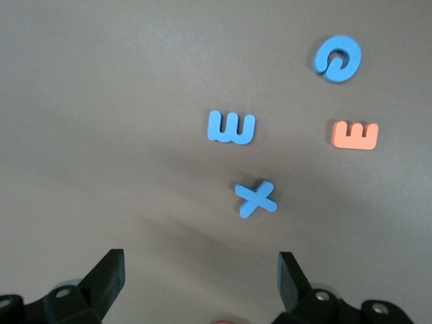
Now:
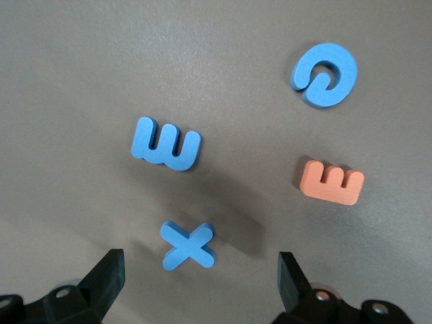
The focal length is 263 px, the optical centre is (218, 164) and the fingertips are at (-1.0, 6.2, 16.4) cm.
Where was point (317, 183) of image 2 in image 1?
[344, 137]
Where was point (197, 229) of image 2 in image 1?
[262, 185]
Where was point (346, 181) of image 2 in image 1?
[365, 132]
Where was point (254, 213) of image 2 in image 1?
[301, 167]
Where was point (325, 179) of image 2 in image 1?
[349, 133]
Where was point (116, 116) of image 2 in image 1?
[192, 114]
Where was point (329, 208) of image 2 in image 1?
[355, 154]
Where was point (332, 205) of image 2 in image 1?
[357, 151]
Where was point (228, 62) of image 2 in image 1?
[266, 61]
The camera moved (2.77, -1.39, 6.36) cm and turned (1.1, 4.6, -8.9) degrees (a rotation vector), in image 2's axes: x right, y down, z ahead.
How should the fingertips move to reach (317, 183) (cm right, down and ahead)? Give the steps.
In image 1: (344, 137)
Lens distortion: small
Without the rotation = (344, 137) rotated by (-1.1, -4.6, 8.9) degrees = (321, 160)
Disparity in y = 160 - 183 = -23 px
Pixels from centre = 160 - 164 = -4 px
Depth = (focal length × move down - pixels from centre × move ahead) / disparity = (263 × (-1.39) - (-4) × 6.36) / (-23) = (-365.57 - (-25.44)) / (-23) = -340.13 / (-23) = 14.8 cm
Right of the camera = (x - centre x) × depth / focal length = (317 - 218) × 14.8 / 263 = 5.6 cm
Down from the camera = (y - centre y) × depth / focal length = (183 - 164) × 14.8 / 263 = 1.1 cm
From the fingertips = (right, down, depth) - fingertips = (5.6, 1.1, 14.8) - (-1.0, 6.2, 16.4) = (6.6, -5.1, -1.6) cm
Between the fingers? no
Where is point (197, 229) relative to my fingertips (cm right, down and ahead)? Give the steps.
In image 1: (262, 185)
Lens distortion: small
Without the rotation = (262, 185) rotated by (-1.1, -4.6, 8.9) degrees = (237, 195)
Disparity in x = 237 - 197 = 40 px
Pixels from centre = 237 - 218 = 19 px
Depth = (focal length × move right - pixels from centre × move ahead) / disparity = (263 × 2.77 - 19 × 6.36) / 40 = (728.51 - 120.84) / 40 = 607.67 / 40 = 15.2 cm
Right of the camera = (x - centre x) × depth / focal length = (197 - 218) × 15.2 / 263 = -1.2 cm
Down from the camera = (y - centre y) × depth / focal length = (229 - 164) × 15.2 / 263 = 3.8 cm
From the fingertips = (right, down, depth) - fingertips = (-1.2, 3.8, 15.2) - (-1.0, 6.2, 16.4) = (-0.2, -2.4, -1.2) cm
Between the fingers? no
